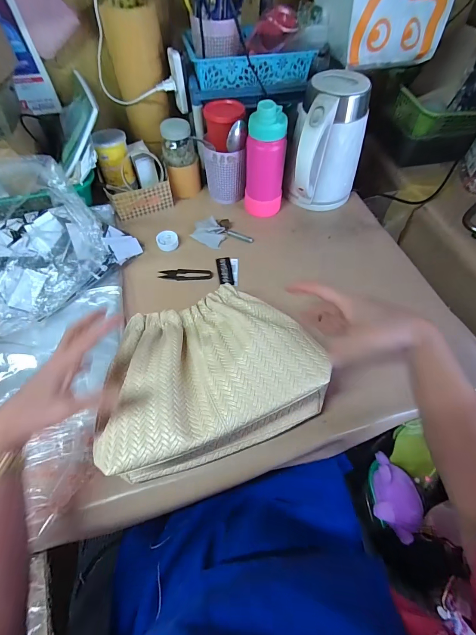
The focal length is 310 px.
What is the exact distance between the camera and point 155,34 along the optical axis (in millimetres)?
574

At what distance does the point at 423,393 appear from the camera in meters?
0.350

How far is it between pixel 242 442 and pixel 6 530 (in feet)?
0.817

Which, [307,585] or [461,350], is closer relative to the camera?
[307,585]

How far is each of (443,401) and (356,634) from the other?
0.757 feet

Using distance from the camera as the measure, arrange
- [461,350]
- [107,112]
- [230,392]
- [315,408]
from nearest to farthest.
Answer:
1. [230,392]
2. [315,408]
3. [461,350]
4. [107,112]

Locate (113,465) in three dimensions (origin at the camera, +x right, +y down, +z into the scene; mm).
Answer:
(-129, 152, 319)

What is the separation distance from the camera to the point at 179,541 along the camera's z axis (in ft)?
1.348

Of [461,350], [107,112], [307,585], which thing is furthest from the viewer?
[107,112]

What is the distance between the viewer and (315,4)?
0.582 m

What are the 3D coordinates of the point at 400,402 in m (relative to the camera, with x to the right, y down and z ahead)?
(0.227, 0.118, 0.431)

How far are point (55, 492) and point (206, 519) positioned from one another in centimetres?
20.2

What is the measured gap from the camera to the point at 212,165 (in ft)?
2.046

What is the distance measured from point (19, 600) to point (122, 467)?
146 millimetres

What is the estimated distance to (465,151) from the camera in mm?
737

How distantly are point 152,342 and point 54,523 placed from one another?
241 mm

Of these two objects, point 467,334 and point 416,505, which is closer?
point 416,505

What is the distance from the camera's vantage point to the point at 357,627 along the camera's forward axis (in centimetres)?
20.4

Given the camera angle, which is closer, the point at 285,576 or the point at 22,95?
the point at 285,576

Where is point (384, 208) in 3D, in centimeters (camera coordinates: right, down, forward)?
(39.7, -29.5, 83.3)

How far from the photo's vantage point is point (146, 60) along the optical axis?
598 mm

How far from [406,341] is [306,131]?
386 millimetres

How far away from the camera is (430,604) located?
397 millimetres
